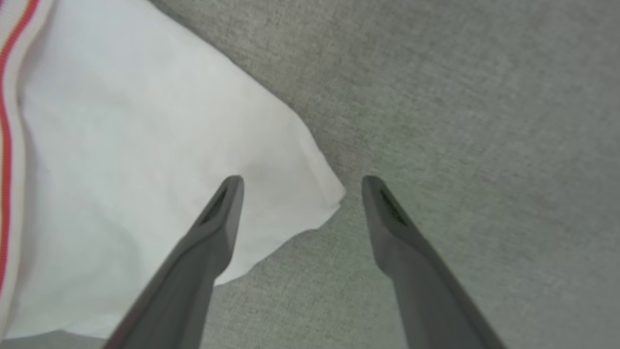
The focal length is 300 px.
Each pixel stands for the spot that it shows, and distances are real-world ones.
The distance separating the point at (113, 132) and the point at (323, 215) is roughly 8 cm.
The camera sees the point at (154, 79) at a depth of 10 cm.
The estimated distance from the point at (537, 3) to the point at (157, 141) is 14 cm.
The point at (127, 217) and the point at (431, 190) sit about 12 cm from each other.
Relative to the camera, the point at (537, 3) sits at a depth of 10 cm.
